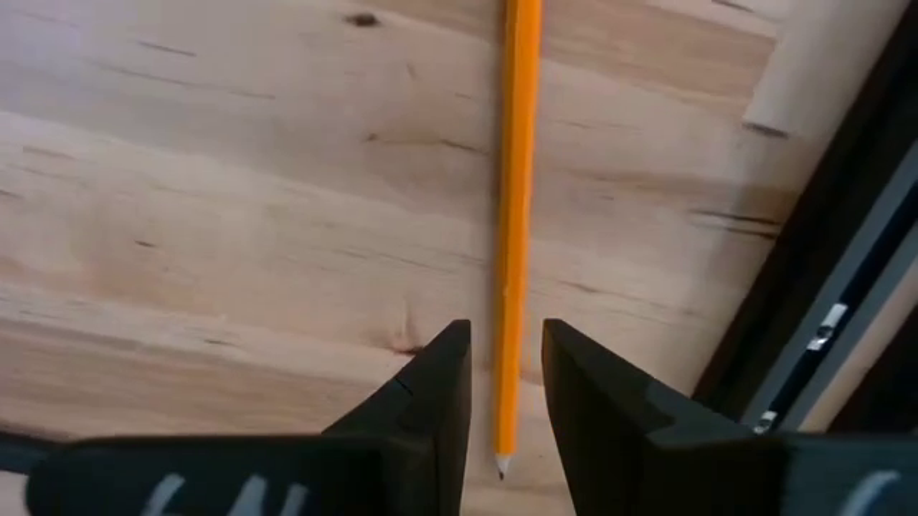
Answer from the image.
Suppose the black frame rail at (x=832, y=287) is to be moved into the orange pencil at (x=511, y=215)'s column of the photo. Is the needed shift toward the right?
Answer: No
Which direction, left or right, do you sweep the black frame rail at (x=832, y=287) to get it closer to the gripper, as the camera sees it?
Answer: Left
